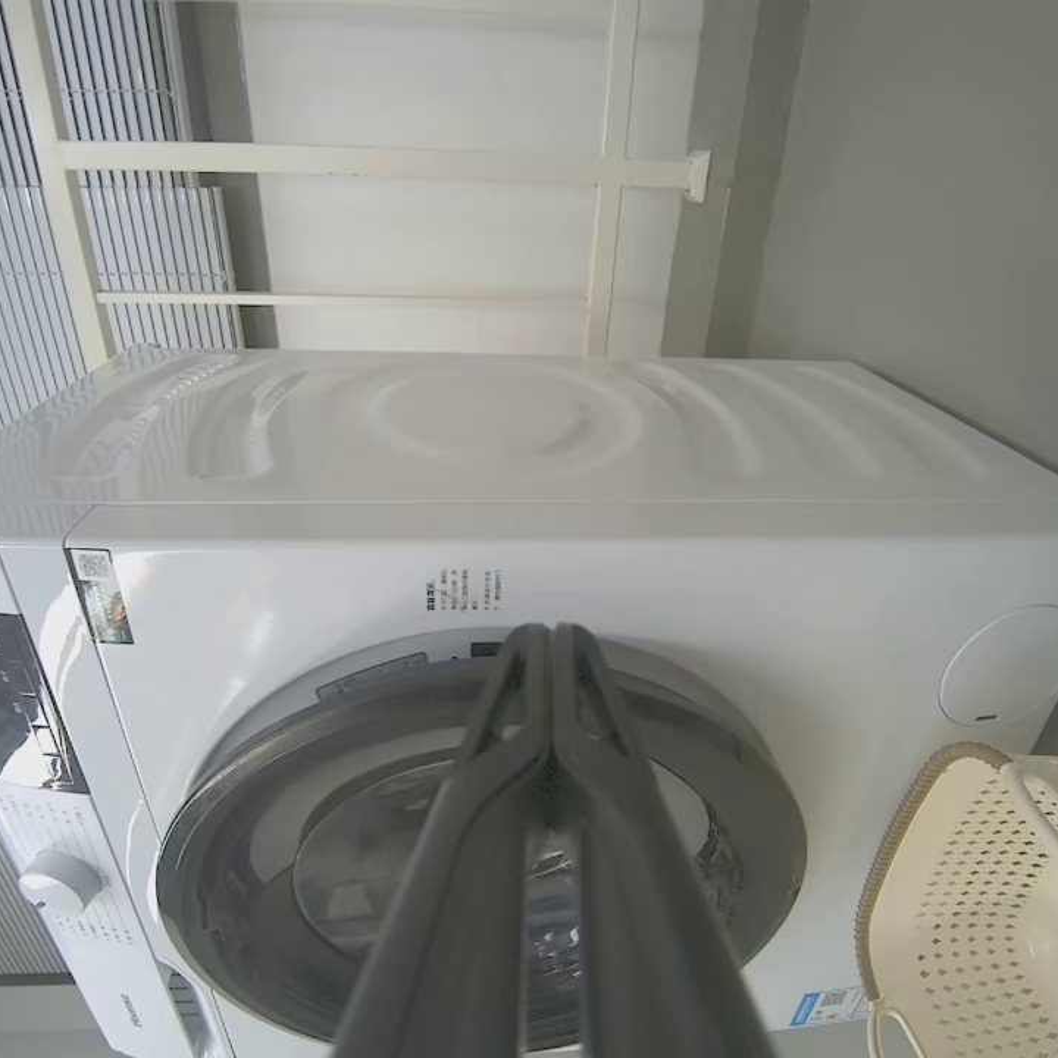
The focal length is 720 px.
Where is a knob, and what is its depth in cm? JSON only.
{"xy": [58, 883], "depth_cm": 50.5}
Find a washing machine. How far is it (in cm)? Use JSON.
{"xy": [215, 578], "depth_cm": 40.6}
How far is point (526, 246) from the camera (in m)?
1.11
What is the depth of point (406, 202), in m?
1.07
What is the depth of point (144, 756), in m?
0.46
